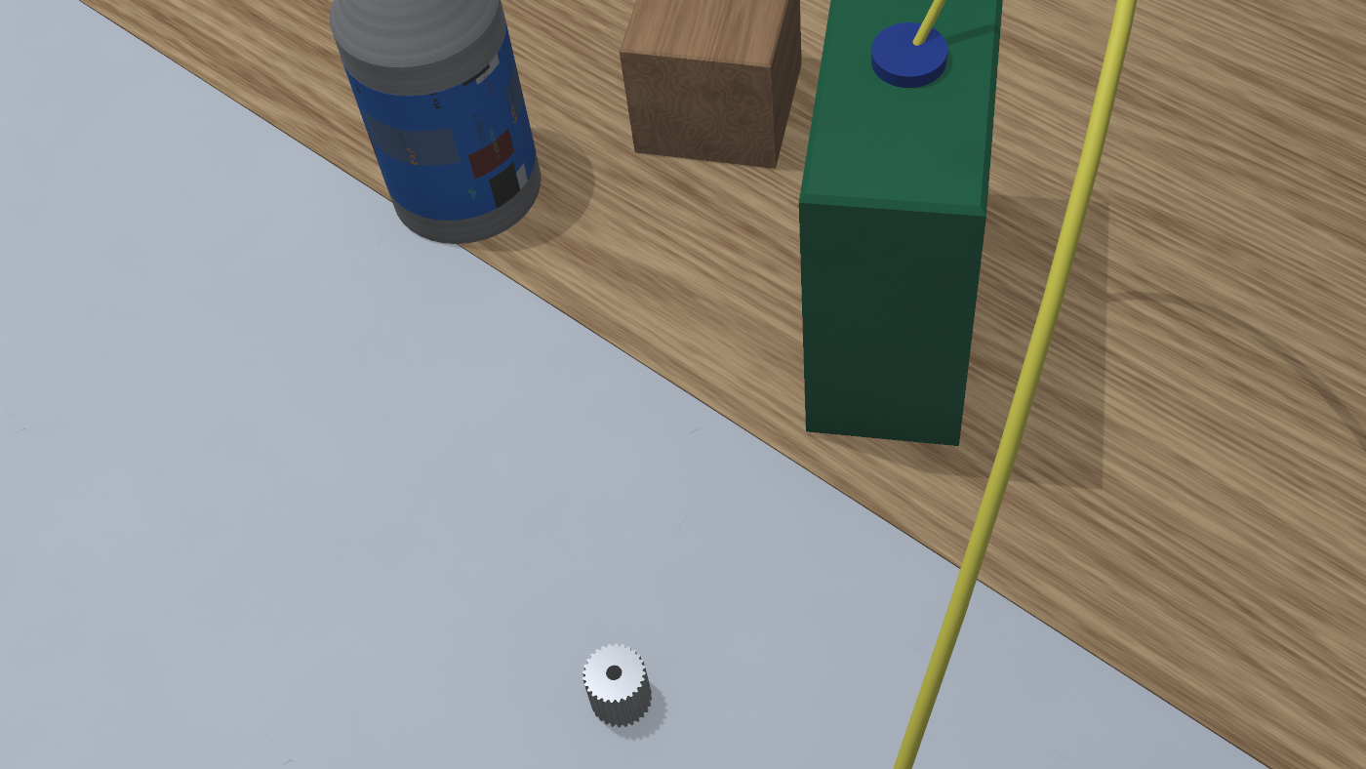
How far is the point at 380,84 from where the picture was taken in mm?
580

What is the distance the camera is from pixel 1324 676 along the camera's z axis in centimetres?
52.2

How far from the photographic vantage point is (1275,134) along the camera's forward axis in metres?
0.650

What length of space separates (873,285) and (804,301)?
0.025m

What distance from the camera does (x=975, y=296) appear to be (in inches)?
19.86

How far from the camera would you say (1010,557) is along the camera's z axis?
0.555 meters

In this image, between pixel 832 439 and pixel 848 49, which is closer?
pixel 848 49

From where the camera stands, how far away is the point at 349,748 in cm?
53.6

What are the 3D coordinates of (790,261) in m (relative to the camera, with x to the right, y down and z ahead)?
(0.042, -0.049, 0.634)

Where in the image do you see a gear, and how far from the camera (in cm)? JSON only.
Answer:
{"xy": [617, 685], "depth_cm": 51.8}

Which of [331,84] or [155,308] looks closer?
[155,308]

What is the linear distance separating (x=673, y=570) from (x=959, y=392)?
0.383 feet

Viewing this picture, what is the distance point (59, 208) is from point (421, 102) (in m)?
0.197

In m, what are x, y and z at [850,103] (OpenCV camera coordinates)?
(0.052, -0.087, 0.498)

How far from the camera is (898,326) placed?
0.524 meters

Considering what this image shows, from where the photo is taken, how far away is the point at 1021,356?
600 mm

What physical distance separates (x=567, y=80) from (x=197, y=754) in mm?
322

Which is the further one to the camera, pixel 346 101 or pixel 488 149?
pixel 346 101
